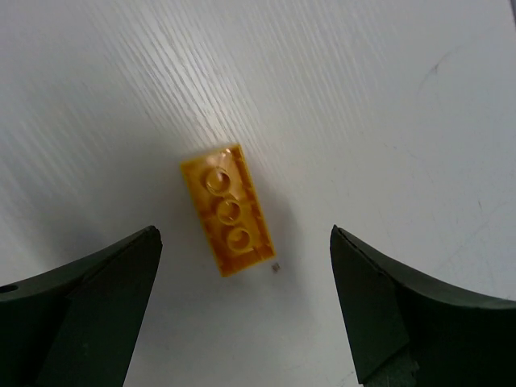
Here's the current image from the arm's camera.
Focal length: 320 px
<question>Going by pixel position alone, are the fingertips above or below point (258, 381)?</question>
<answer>above</answer>
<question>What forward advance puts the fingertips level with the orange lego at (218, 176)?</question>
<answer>1.0 inches</answer>
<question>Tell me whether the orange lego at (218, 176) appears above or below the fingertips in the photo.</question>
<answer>above</answer>
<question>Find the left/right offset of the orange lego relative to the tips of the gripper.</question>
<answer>left 0.5 inches</answer>
